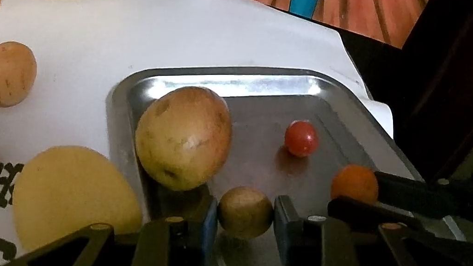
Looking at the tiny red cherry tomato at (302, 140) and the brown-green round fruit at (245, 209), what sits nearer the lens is the brown-green round fruit.
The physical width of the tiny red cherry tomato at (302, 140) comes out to 0.024 m.
